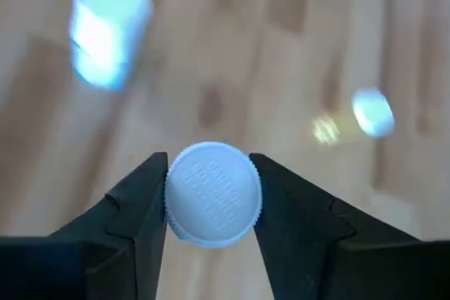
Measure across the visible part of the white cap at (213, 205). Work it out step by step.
True size ~ 2.6 cm
Edge pixels: (213, 141), (213, 248)
Apparent size = 248 - 141 = 107 px
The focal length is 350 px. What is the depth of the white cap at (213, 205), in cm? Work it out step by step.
Distance from the camera = focal length * true size / apparent size = 350 * 2.6 / 107 = 8.5 cm
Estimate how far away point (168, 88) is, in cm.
28.2
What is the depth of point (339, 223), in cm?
6.4
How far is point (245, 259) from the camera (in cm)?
25.8
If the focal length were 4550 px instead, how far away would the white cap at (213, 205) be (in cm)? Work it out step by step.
Distance from the camera = focal length * true size / apparent size = 4550 * 2.6 / 107 = 110.6 cm
